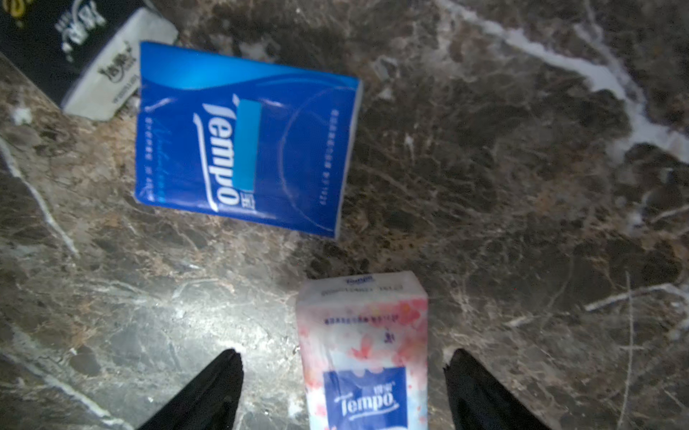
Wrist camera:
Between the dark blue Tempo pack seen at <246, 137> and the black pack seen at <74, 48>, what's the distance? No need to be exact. Around 69 millimeters.
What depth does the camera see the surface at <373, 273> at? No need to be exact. Around 116 millimeters.
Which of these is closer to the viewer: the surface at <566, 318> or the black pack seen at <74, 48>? The black pack seen at <74, 48>.
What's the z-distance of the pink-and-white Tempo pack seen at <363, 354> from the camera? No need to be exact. Around 97 millimeters.
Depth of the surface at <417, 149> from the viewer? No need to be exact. Around 110 millimeters.
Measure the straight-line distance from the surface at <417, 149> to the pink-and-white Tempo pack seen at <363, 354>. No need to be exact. Around 85 millimeters.
